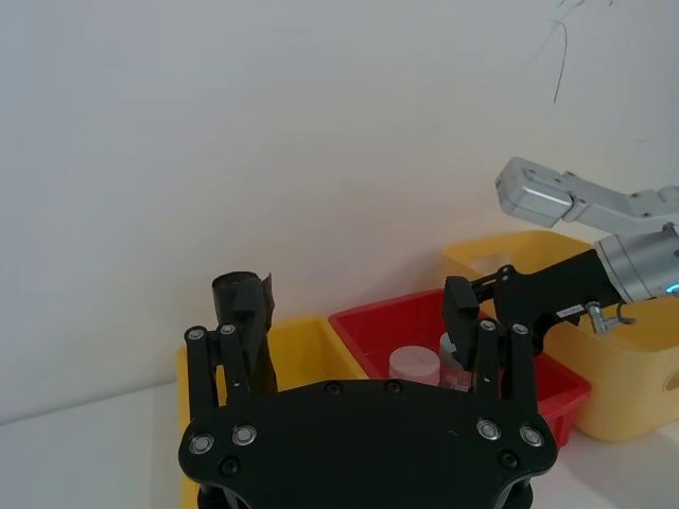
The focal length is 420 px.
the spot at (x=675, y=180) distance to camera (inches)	30.7
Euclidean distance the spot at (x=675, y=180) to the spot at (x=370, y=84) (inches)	26.3
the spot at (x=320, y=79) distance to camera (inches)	18.2
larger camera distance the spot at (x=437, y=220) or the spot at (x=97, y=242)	spot at (x=437, y=220)
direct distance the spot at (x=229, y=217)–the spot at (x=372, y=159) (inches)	7.6
